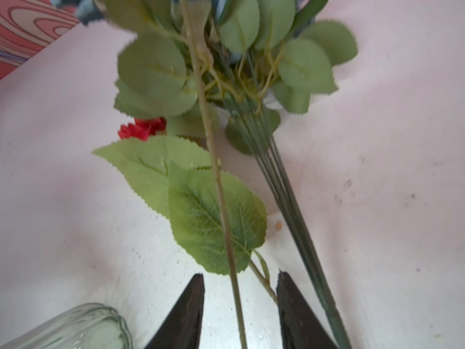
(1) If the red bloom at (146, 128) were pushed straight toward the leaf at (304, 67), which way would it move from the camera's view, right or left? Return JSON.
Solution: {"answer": "right"}
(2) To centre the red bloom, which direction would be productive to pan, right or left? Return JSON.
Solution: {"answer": "left"}
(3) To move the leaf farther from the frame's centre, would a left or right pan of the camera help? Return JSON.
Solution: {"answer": "left"}
